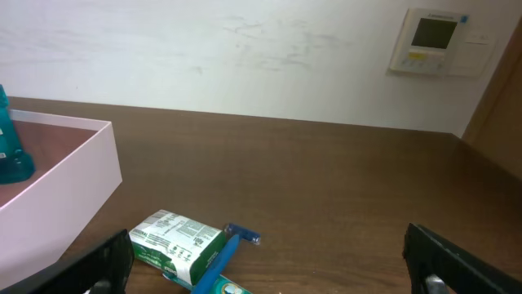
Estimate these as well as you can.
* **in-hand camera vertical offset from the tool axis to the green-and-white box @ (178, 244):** 4.6 inches down
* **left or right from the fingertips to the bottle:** Left
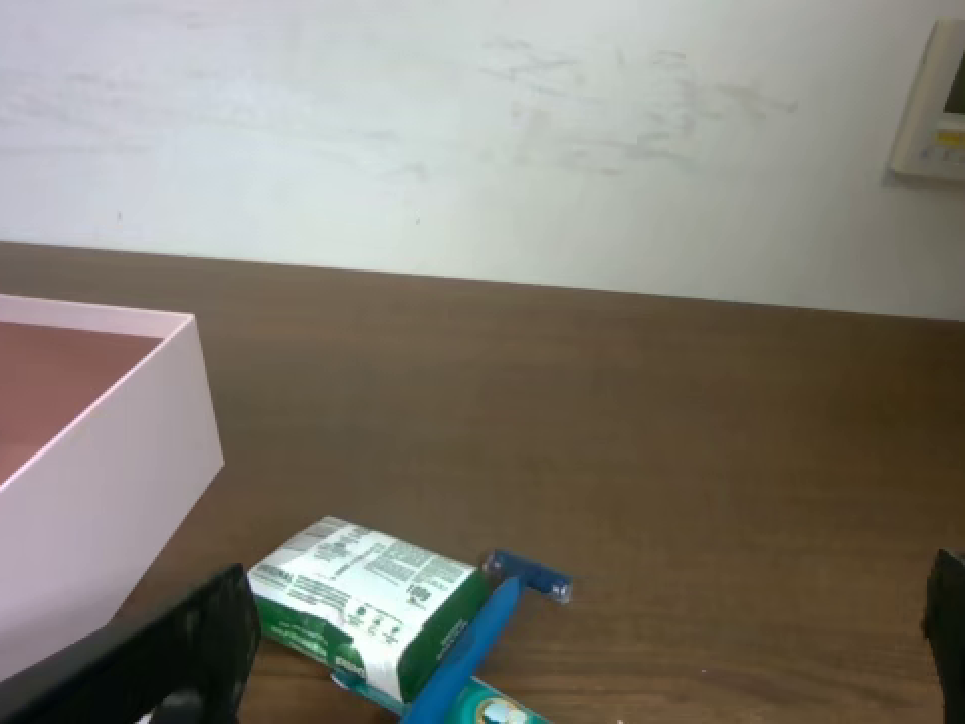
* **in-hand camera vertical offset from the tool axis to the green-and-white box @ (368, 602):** 4.6 inches down
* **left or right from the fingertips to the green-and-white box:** Left
